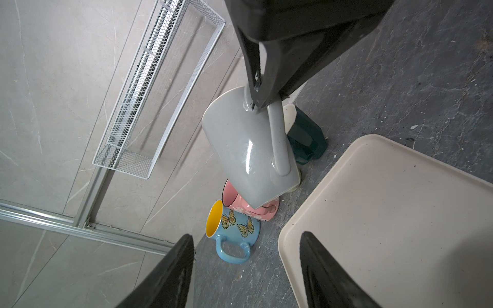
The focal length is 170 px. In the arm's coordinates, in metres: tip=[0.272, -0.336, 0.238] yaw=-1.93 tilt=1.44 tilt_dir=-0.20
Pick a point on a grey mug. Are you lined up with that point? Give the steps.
Grey mug: pixel (248, 149)
Where the gripper would land, going straight down: (414, 306)
Offset right in the picture ≈ 0.004 m
Offset up in the picture ≈ 0.073 m
Picture right, in the arm's axes = (cos(yaw), sin(yaw)) = (cos(-1.93), sin(-1.93)) = (-0.352, -0.936)
Picture up, in the arm's axes = (-sin(yaw), cos(yaw)) = (0.936, -0.352)
Move = offset right × picture right + offset up × picture up = 0.004 × (-0.352, -0.936) + 0.073 × (0.936, -0.352) = (0.067, -0.029) m
Goal = tip + move = (0.272, -0.336) + (0.067, -0.029) = (0.339, -0.365) m
Distance to move = √(0.067² + (-0.029)²) = 0.073 m
Lined up (within 0.02 m)? 0.073 ≥ 0.02, so no
